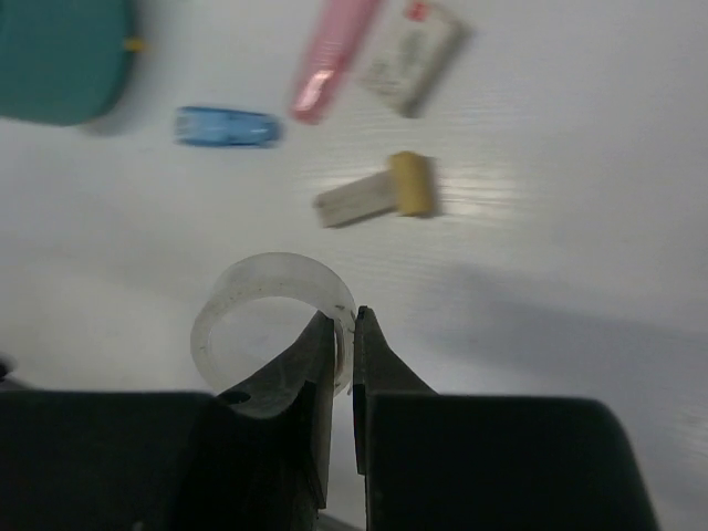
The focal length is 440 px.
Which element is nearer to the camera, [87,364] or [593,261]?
[593,261]

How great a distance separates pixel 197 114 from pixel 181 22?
0.08 metres

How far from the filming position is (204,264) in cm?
31.9

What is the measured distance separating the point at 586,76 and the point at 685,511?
203mm

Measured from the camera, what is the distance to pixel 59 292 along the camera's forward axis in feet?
1.34

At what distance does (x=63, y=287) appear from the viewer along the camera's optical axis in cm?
40.5

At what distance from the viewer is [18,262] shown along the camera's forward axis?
439mm

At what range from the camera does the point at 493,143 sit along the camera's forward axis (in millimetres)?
220

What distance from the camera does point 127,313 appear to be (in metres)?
0.36

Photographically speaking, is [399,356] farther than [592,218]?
Yes

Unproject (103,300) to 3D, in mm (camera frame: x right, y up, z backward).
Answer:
(-229, -33, -378)

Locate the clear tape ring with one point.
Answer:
(271, 267)

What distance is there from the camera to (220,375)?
0.14 meters

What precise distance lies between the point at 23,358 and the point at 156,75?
13.23 inches

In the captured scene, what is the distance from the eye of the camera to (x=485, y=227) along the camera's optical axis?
0.23 meters

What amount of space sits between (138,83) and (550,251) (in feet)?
1.07

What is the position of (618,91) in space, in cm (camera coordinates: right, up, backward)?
(11.5, 7.7, -19.4)

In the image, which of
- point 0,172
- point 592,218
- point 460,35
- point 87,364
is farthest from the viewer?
point 0,172
